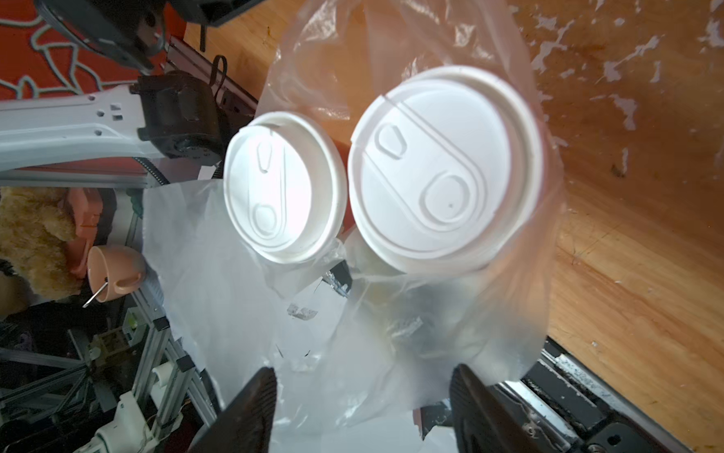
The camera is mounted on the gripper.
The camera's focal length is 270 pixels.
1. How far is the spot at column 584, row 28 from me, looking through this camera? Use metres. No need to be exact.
0.23 m.
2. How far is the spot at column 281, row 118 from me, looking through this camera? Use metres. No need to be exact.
0.15 m.
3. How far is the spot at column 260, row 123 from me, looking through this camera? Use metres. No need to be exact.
0.16 m.
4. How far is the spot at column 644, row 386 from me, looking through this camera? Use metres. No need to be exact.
0.22 m.
